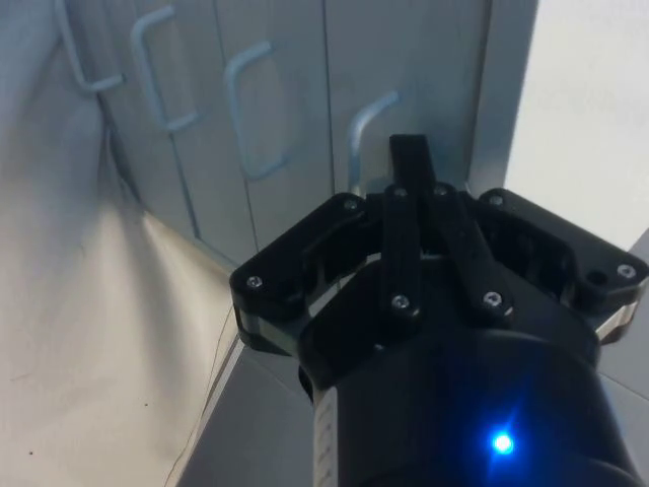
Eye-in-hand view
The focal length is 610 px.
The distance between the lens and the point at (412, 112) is 24.4 centimeters.
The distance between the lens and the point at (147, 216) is 53.9 centimeters.
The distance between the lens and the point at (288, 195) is 34.8 centimeters.
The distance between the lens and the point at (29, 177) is 45.3 centimeters.
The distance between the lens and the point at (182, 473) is 79.3 centimeters.
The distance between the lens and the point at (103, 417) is 63.5 centimeters.
